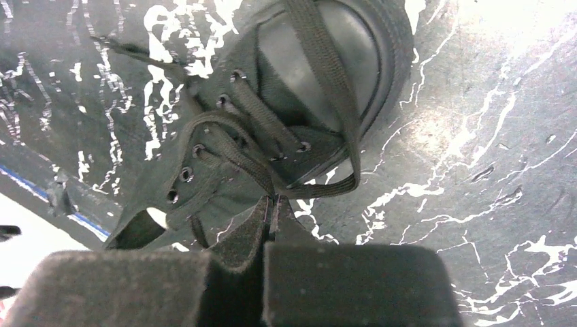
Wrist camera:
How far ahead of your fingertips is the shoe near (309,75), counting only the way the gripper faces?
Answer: Close to 2.7 cm.
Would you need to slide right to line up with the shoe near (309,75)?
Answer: yep
